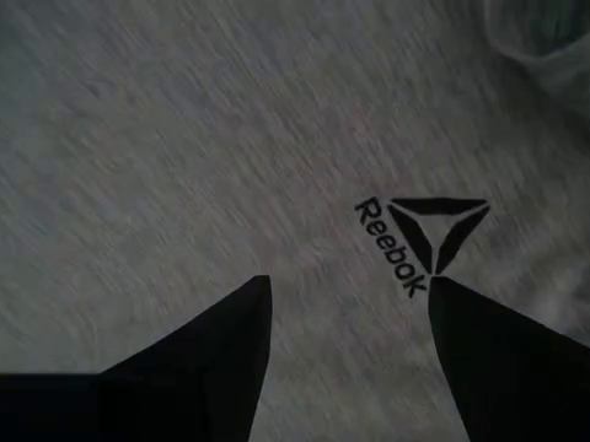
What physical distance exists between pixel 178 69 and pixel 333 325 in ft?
0.344

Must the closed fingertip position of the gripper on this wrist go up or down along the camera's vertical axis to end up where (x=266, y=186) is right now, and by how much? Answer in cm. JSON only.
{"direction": "up", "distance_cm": 3.1}

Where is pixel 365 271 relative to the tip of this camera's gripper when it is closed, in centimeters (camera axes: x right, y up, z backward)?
(0.9, 0.1, -3.0)

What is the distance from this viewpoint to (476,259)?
0.126m

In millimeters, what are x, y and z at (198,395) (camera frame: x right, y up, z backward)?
(-13, -25, -56)

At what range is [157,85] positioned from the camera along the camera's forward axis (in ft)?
0.440

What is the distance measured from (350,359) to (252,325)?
0.278ft

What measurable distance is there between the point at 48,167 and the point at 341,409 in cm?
15.2

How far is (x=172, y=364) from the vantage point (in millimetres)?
61

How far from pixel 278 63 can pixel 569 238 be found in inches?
4.07

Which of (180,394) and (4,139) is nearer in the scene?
(180,394)

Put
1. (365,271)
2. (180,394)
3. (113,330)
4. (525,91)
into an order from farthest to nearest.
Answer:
(113,330), (365,271), (525,91), (180,394)

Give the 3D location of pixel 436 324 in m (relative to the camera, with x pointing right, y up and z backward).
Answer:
(0.036, -0.026, -0.099)

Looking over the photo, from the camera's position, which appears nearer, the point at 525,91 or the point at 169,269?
the point at 525,91

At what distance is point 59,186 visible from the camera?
16.1 cm

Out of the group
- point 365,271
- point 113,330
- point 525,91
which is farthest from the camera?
point 113,330

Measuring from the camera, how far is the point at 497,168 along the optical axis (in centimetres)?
11.5

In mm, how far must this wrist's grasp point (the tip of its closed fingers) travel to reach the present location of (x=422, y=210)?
38

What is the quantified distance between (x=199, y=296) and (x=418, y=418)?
0.100 m

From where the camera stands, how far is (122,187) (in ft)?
0.502

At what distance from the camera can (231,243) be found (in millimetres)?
149

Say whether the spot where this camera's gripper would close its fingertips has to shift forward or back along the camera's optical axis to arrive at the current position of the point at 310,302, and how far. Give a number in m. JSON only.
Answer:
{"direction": "forward", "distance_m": 0.041}

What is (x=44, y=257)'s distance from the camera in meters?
0.177

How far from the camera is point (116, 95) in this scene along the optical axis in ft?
0.458

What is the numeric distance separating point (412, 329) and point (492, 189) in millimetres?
57

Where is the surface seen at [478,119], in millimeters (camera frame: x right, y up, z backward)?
(53, 29, -112)
